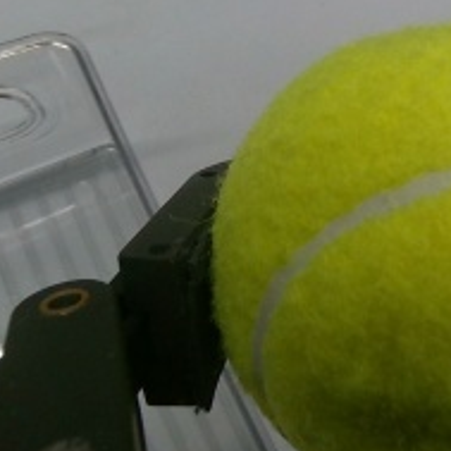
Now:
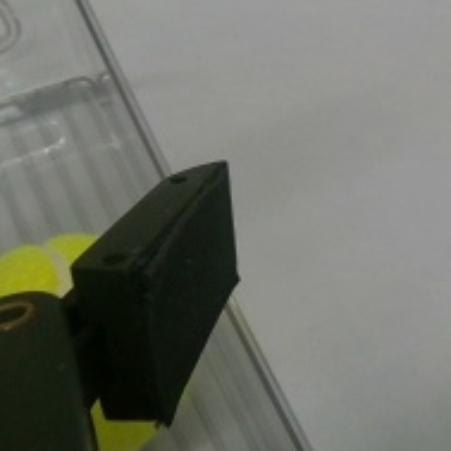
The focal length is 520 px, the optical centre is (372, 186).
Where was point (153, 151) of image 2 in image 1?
hidden
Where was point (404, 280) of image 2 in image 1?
hidden
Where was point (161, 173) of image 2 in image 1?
hidden
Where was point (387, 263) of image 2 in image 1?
hidden
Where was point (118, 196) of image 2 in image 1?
hidden
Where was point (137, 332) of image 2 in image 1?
on the gripper
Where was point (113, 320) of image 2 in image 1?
on the gripper
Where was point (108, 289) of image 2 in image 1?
on the gripper
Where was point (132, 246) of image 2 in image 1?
on the gripper
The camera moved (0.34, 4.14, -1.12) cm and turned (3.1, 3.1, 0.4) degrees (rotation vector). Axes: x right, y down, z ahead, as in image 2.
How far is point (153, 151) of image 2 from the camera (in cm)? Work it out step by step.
Match in image 1: hidden, so can't triangulate
Depth by eye: about 22.4 cm
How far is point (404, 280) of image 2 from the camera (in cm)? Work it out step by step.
Match in image 1: hidden, so can't triangulate
Depth by eye: about 22.9 cm
